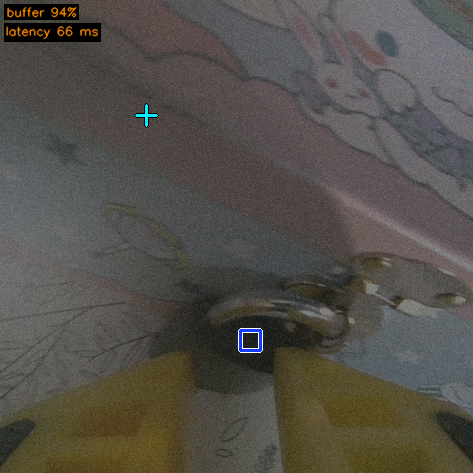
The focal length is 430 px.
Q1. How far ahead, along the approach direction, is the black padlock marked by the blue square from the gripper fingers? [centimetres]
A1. 0.5 cm

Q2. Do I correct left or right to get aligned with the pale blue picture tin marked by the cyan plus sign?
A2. left

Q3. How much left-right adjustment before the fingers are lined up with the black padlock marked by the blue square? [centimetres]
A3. 0.4 cm right

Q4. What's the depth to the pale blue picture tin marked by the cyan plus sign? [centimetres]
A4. 5.7 cm

